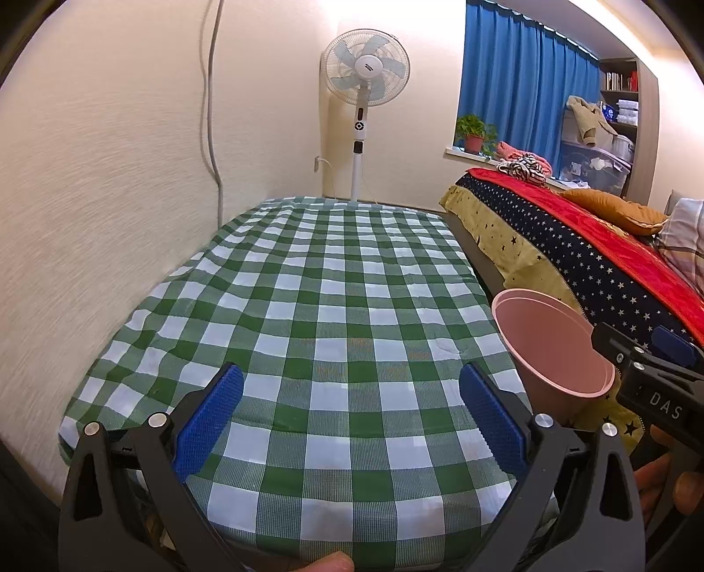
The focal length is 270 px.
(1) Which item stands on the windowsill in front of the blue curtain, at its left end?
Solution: A green potted plant stands at the left end of the windowsill.
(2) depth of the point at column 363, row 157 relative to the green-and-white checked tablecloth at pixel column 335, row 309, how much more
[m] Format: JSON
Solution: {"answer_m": 1.190}
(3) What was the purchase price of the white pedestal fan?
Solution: The purchase price of the fan cannot be determined from the photo.
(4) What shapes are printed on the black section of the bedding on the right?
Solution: The black section of the bedding is printed with small, light-coloured stars.
